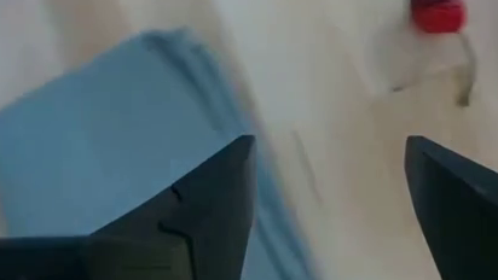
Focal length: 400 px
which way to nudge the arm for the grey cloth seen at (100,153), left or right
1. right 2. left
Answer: 2. left
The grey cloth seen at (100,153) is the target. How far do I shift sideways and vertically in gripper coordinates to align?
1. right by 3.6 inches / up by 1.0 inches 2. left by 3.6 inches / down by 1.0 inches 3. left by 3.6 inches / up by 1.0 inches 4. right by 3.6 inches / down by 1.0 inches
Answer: 2. left by 3.6 inches / down by 1.0 inches
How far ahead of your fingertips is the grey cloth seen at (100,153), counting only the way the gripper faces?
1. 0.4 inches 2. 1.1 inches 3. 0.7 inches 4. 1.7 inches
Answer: 4. 1.7 inches
